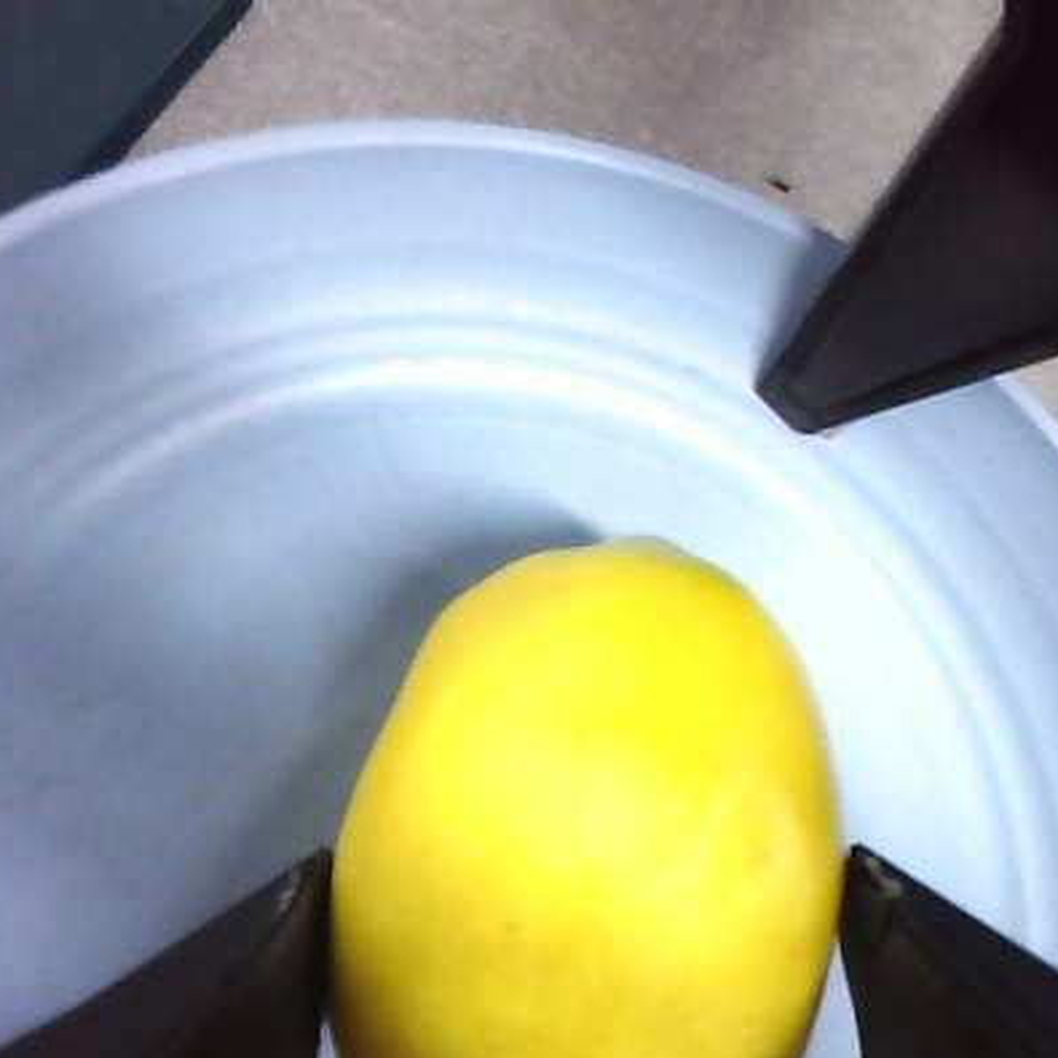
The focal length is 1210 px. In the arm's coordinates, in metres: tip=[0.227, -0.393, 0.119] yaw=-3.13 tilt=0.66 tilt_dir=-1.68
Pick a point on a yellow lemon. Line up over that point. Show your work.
Yellow lemon: pixel (585, 887)
Spot straight below the gripper: (590, 890)
Error right in the image ≈ -0.003 m
Error up in the image ≈ -0.003 m
Image right, in the arm's axes = (cos(yaw), sin(yaw)) = (cos(-3.13), sin(-3.13)) = (-1.000, -0.012)
Image up, in the arm's axes = (-sin(yaw), cos(yaw)) = (0.012, -1.000)
Move = error right × image right + error up × image up = -0.003 × (-1.000, -0.012) + (-0.003) × (0.012, -1.000) = (0.003, 0.003) m
Goal = tip + move = (0.227, -0.393) + (0.003, 0.003) = (0.230, -0.390) m
Length of the move = √(0.003² + 0.003²) = 0.004 m
Lined up to begin with (within 0.02 m)? 0.004 < 0.02, so yes
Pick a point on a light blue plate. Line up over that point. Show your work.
Light blue plate: pixel (65, 537)
Spot straight below the gripper: (590, 890)
Error right in the image ≈ -0.073 m
Error up in the image ≈ 0.056 m
Image right, in the arm's axes = (cos(yaw), sin(yaw)) = (cos(-3.13), sin(-3.13)) = (-1.000, -0.012)
Image up, in the arm's axes = (-sin(yaw), cos(yaw)) = (0.012, -1.000)
Move = error right × image right + error up × image up = -0.073 × (-1.000, -0.012) + 0.056 × (0.012, -1.000) = (0.074, -0.055) m
Goal = tip + move = (0.227, -0.393) + (0.074, -0.055) = (0.301, -0.448) m
Length of the move = √(0.074² + (-0.055)²) = 0.092 m
Lined up to begin with (within 0.02 m)? 0.092 ≥ 0.02, so no
